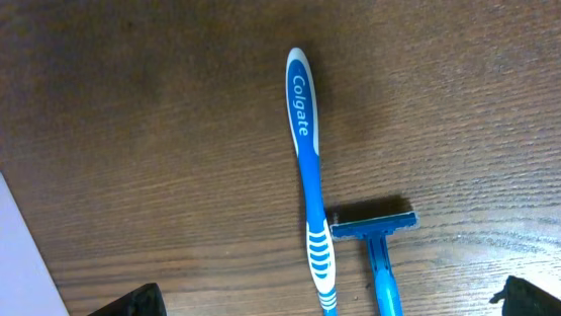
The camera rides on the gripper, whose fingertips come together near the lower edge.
How does the arm need to move the fingertips, in the gripper frame, to reach the blue toothbrush, in cm? 0.8 left, 2.8 up, 7.1 forward
